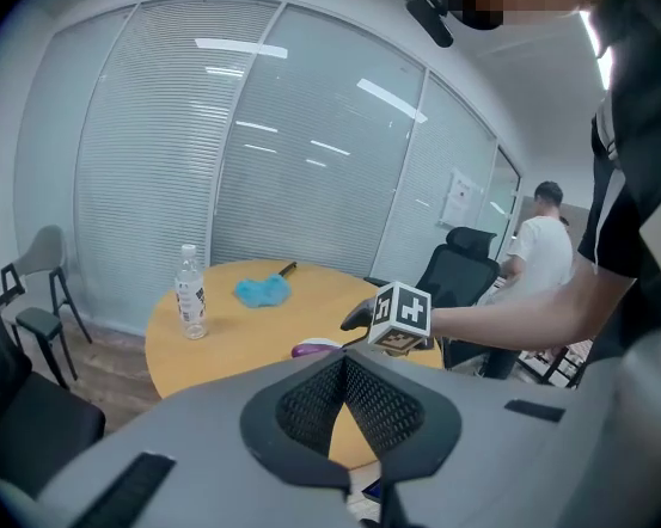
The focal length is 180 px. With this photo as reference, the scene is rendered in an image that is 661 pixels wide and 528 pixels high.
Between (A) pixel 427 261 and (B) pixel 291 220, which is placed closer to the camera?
(B) pixel 291 220

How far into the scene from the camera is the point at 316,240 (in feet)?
3.657

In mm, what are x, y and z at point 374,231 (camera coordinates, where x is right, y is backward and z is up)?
(303, -1205, 227)

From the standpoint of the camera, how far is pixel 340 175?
1.008 metres

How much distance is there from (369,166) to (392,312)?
1.070 metres

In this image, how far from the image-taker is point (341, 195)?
3.459ft

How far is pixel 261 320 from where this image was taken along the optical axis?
1.708 feet

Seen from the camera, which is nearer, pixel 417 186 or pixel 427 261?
pixel 417 186

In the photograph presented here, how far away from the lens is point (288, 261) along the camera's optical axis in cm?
108.1

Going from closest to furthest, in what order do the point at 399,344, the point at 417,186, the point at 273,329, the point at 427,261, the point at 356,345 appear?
the point at 399,344 → the point at 356,345 → the point at 273,329 → the point at 417,186 → the point at 427,261

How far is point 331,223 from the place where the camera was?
1.104m

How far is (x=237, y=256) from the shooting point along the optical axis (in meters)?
1.009

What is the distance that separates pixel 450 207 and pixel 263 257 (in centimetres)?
151.5

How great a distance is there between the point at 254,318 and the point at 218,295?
0.176 m

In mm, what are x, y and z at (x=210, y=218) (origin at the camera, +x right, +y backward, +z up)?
(-658, -884, 248)

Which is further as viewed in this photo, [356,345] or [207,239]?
[207,239]

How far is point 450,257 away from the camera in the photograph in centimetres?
100.8

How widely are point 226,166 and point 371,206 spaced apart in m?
0.890

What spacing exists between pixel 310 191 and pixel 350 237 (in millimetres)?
390

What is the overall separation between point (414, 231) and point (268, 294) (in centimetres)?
115.9

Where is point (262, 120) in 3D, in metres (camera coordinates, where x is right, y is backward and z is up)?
(-0.375, -0.784, 0.766)

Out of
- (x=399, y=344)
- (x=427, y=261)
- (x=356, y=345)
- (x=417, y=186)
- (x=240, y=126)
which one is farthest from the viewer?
(x=427, y=261)

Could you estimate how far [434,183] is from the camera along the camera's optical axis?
120.1 centimetres
